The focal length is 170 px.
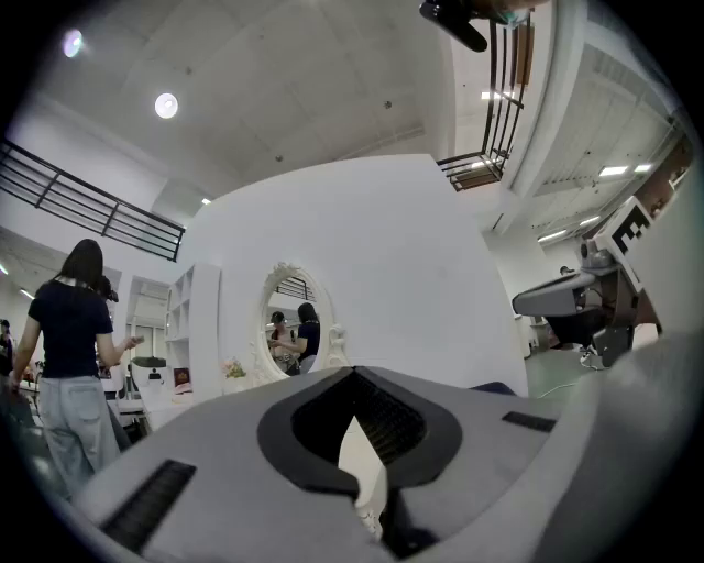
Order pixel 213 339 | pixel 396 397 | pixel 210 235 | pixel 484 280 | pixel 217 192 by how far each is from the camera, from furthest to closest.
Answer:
pixel 217 192 → pixel 210 235 → pixel 213 339 → pixel 484 280 → pixel 396 397

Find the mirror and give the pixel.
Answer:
(289,326)

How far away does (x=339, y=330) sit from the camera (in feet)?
2.40

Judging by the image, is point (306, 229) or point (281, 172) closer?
point (306, 229)

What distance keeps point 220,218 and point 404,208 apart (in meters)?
2.15

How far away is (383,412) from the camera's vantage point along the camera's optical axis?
0.07 m

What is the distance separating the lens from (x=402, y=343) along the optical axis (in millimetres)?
648

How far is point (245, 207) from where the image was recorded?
1453 millimetres

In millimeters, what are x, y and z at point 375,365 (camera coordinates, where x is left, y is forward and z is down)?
(-97, 664, 364)

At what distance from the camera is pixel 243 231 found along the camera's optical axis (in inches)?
52.24

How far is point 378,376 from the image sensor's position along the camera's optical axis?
0.09 meters

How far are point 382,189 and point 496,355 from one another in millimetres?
989

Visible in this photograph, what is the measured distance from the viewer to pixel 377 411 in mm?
74

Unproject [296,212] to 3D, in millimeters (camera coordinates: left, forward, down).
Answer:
(403, 1099, -489)

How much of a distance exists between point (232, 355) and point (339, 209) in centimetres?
126.5

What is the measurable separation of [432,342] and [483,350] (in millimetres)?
208

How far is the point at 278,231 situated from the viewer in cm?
111.4

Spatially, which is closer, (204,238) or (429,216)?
(429,216)
